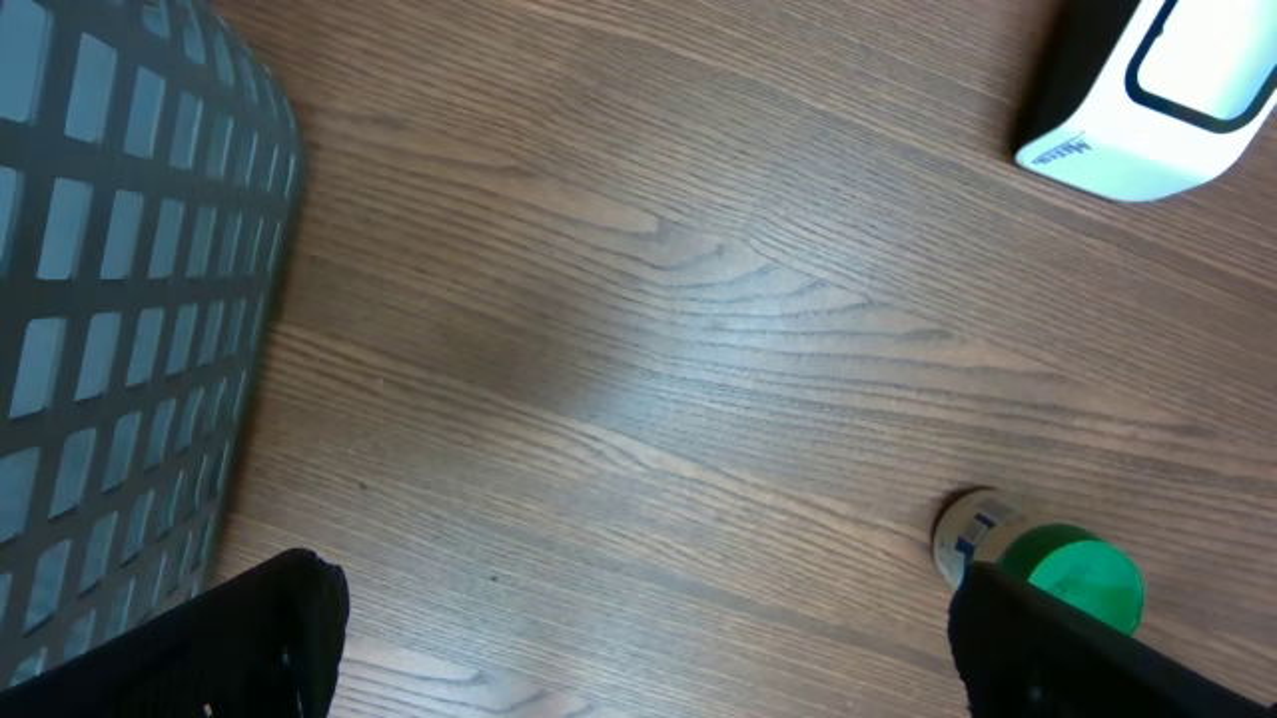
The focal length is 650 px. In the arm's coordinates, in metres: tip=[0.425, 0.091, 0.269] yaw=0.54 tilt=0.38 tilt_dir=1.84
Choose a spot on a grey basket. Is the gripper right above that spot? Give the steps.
Grey basket: pixel (152, 160)
Going straight down, the gripper lands at: (588, 376)
Error right in the image ≈ -0.134 m
Error up in the image ≈ 0.082 m
Image right, in the arm's axes = (cos(yaw), sin(yaw)) = (cos(0.54), sin(0.54)) = (0.858, 0.514)
Image up, in the arm's axes = (-sin(yaw), cos(yaw)) = (-0.514, 0.858)
Move = error right · image right + error up · image up = -0.134 · (0.858, 0.514) + 0.082 · (-0.514, 0.858) = (-0.157, 0.001) m
New position = tip + move = (0.425, 0.091) + (-0.157, 0.001) = (0.268, 0.092) m
Length of the move = √((-0.157)² + 0.001²) = 0.157 m
Lined up (within 0.02 m)? 0.157 ≥ 0.02, so no
